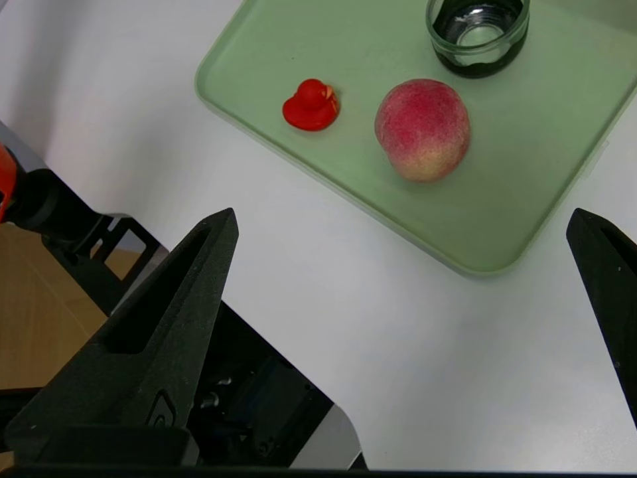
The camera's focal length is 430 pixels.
### distance from camera to the spot at (574, 307)? Use cm. Round it.
29 centimetres.

### What distance separates the spot at (181, 331) from the camera? Use cm. Round it.
It's 9 centimetres away.

### What depth would a depth sensor at the camera report for the spot at (71, 243)? Use cm. Round it.
About 64 centimetres.

### I need the actual distance from the spot at (64, 318) to the spot at (181, 331), not the on-screen one. Use cm. Round it.
Straight line: 175 centimetres.

### Depth-wise, the spot at (64, 318) or the spot at (320, 247): which comes first?
The spot at (320, 247), by the look of it.

### How far would I have to move to get from the spot at (320, 247) to the spot at (71, 243) in a straight line? Use cm. Round it.
Somewhere around 43 centimetres.

